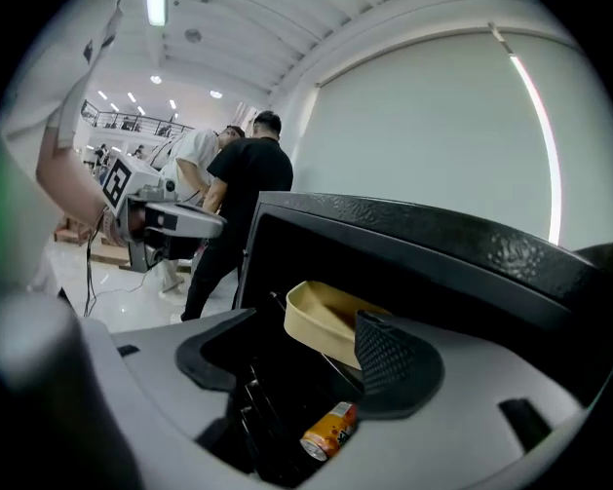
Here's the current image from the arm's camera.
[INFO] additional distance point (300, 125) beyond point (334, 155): 33 centimeters
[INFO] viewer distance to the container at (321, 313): 23 centimeters
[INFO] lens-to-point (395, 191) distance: 61 centimeters
